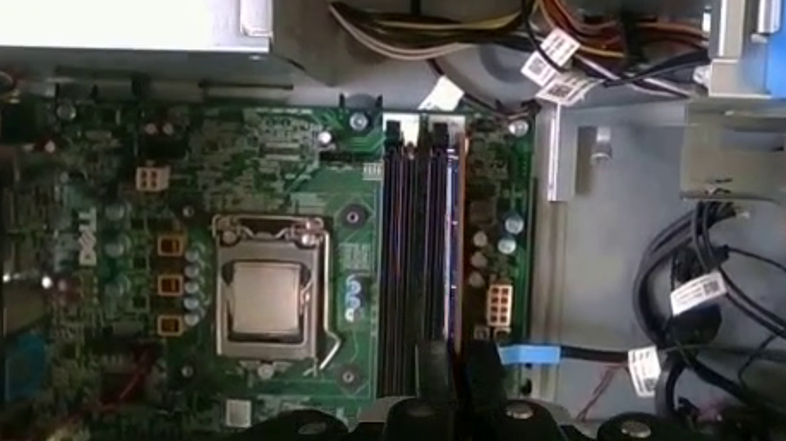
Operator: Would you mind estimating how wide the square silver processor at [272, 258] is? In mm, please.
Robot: It's about 47 millimeters across.
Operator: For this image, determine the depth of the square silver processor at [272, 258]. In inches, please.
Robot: It's about 12.1 inches away.
